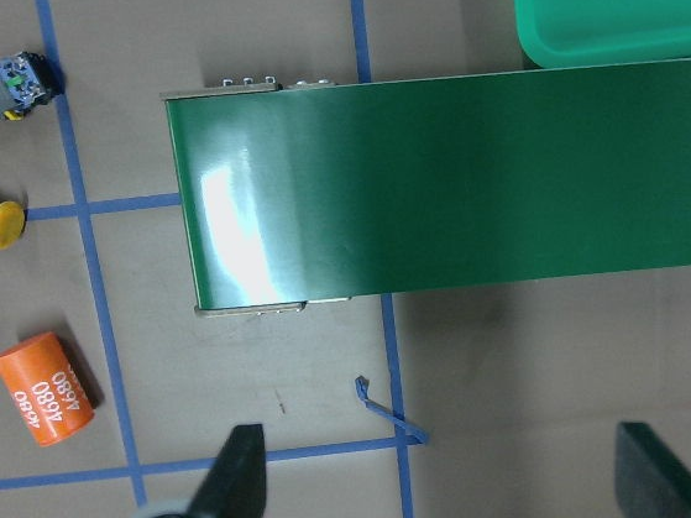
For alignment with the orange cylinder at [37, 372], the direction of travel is left.
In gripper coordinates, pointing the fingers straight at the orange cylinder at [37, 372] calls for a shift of 11.7 in to the left and 3.6 in down.
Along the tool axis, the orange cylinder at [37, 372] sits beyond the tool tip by 11.1 in.
